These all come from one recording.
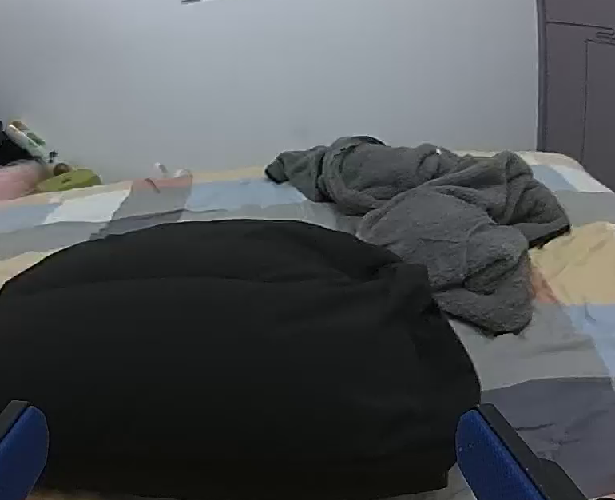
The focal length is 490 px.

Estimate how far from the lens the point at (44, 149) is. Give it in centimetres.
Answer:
199.2
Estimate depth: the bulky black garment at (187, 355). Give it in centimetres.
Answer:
34.6
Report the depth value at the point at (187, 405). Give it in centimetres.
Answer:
33.2
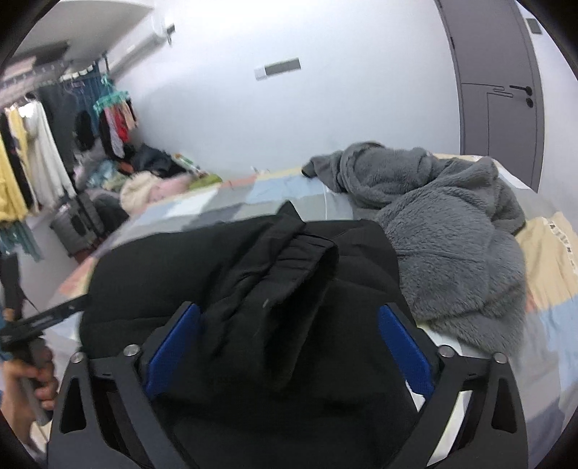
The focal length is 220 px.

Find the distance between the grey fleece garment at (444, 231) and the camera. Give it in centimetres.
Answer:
23.4
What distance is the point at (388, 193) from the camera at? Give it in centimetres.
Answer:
42.2
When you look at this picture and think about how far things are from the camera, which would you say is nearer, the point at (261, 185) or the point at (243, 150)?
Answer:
point at (261, 185)
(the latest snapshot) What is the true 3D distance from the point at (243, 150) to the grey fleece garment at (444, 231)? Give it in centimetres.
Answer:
171.7
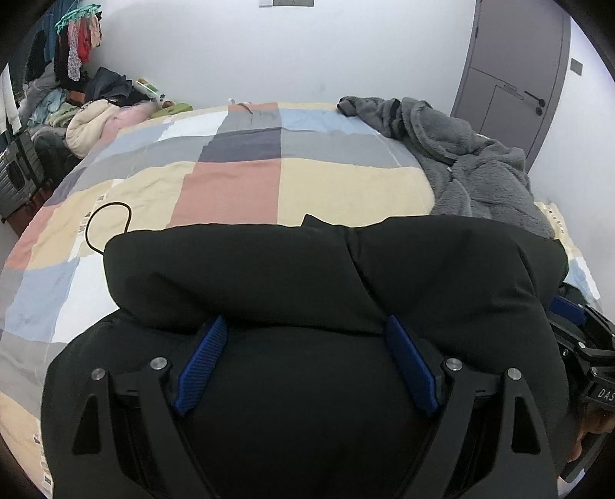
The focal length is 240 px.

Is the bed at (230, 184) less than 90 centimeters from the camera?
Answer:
Yes.
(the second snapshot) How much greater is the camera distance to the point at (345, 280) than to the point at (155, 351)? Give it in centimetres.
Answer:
11.7
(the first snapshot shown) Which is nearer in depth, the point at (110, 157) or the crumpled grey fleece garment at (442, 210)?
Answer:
crumpled grey fleece garment at (442, 210)
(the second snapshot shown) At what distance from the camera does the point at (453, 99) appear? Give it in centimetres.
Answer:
108.1
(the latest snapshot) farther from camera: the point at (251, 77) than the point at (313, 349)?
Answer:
Yes.
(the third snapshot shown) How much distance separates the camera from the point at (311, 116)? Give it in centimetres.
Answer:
57.1
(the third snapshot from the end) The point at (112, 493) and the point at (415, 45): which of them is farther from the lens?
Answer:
point at (415, 45)
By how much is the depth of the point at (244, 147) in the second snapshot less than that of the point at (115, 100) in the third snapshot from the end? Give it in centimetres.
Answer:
32.0
